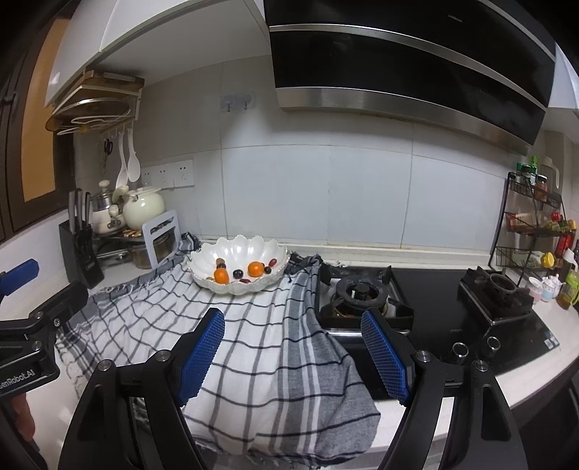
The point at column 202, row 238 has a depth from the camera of 76 centimeters.
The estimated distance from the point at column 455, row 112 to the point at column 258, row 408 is 78 centimeters.
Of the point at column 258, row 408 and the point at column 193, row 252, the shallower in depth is the point at column 258, row 408.
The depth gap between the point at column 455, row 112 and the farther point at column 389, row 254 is 29 centimeters.
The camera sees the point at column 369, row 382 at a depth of 30 centimeters.
